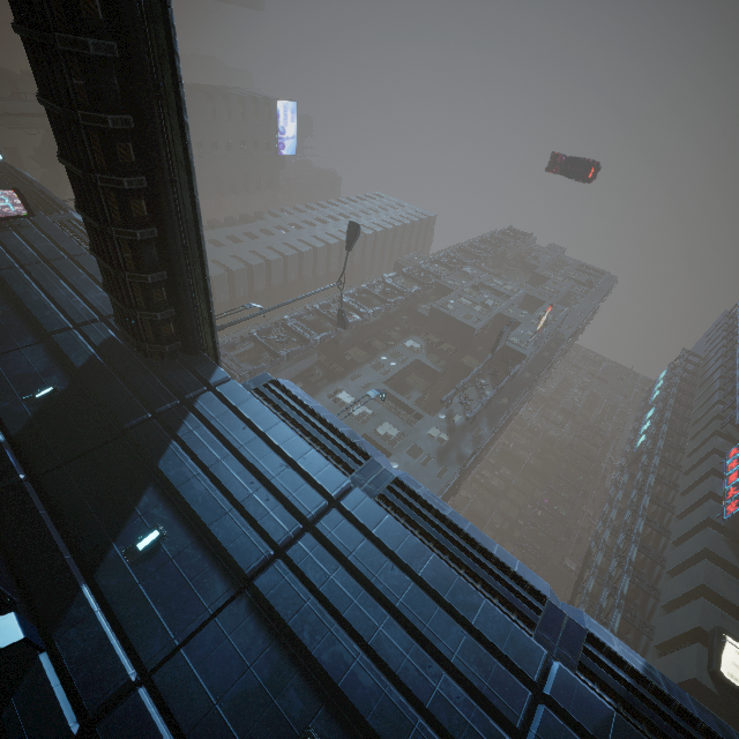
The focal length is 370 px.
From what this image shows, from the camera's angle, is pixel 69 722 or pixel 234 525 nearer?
pixel 69 722

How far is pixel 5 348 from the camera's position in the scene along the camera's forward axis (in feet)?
42.6

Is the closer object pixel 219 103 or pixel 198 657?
pixel 198 657

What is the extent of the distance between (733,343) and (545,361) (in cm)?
2402

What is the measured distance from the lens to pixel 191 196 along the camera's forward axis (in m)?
10.3

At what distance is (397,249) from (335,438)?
6929cm

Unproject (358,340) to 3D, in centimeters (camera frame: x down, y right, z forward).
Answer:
(-322, -120, 4041)

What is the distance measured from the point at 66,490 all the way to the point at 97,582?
111 inches

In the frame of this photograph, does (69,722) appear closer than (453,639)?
Yes

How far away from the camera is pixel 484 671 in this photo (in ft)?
25.4

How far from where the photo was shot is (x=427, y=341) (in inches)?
1689

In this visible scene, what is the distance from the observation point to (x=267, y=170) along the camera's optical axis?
78.9 m

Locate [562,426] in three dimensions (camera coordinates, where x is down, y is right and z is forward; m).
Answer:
(11.13, 37.65, 71.94)

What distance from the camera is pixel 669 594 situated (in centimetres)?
2478

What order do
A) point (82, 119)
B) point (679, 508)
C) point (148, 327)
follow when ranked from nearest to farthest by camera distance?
point (82, 119) < point (148, 327) < point (679, 508)

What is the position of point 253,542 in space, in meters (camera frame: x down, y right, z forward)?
(4.22, -2.84, 9.04)

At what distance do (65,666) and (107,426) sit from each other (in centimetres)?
616

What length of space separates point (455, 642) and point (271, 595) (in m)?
4.16

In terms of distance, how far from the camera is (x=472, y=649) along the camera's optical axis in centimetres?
802

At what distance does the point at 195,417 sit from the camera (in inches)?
463

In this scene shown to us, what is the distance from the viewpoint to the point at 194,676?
718 centimetres

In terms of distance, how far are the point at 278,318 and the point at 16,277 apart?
26.3 metres

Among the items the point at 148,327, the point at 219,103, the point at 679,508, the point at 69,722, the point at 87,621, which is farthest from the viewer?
the point at 219,103
